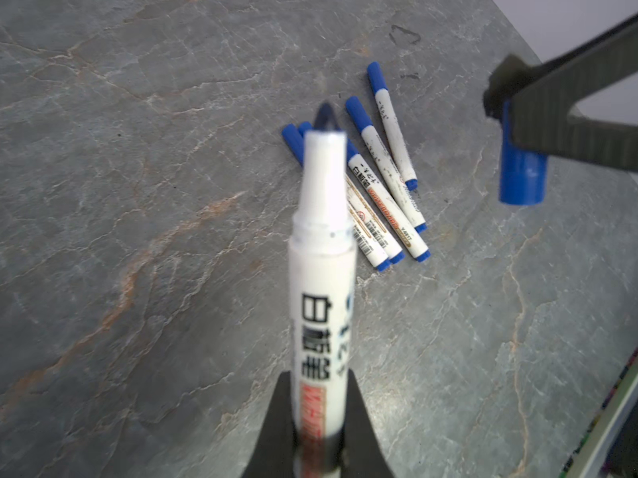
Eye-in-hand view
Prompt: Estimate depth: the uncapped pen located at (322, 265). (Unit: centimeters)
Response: About 5.0 centimeters.

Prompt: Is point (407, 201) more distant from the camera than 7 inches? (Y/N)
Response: Y.

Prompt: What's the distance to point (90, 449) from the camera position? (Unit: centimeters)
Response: About 14.0 centimeters.

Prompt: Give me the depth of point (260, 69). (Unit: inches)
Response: About 9.9 inches.

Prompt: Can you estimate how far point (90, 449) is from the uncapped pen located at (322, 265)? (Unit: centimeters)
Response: About 18.2 centimeters.

